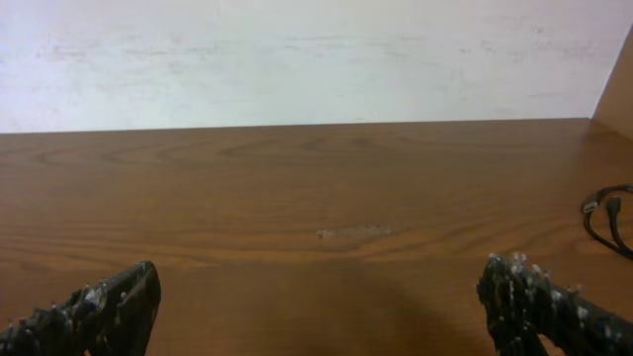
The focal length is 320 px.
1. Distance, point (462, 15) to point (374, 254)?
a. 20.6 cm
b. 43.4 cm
b.
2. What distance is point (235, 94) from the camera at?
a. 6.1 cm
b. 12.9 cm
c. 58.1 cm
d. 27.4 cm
c.
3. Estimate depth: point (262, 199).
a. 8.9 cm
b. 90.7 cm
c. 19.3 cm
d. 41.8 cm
d.
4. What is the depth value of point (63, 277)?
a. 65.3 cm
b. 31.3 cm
b.
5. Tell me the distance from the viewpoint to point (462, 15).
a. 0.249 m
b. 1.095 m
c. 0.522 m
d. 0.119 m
c.
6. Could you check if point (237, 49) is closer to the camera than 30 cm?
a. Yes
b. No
b.
